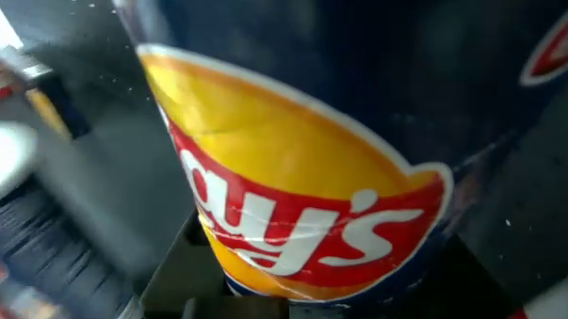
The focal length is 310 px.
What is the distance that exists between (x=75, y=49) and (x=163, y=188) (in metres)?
0.339

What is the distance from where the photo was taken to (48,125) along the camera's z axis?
0.561 metres

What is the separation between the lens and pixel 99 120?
557mm

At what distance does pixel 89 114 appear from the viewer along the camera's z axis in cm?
57.5

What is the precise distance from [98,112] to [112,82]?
72 mm

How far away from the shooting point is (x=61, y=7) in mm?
501

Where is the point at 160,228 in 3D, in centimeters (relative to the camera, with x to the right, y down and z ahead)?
(-15.6, 8.7, 38.7)

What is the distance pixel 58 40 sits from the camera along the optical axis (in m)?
0.573

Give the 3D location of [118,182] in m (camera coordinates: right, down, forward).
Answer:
(-0.245, 0.034, 0.452)

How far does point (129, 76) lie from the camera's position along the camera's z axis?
19.87 inches

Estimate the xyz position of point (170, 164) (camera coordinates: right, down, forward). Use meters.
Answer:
(-0.176, 0.008, 0.477)

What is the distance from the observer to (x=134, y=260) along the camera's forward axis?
13.94 inches

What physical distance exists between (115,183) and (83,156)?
0.335ft

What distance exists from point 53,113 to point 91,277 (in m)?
0.365

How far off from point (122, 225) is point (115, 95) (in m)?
0.293

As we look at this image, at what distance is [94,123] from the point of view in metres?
0.554

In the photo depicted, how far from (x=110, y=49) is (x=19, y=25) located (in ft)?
1.064

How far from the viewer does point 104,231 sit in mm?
385
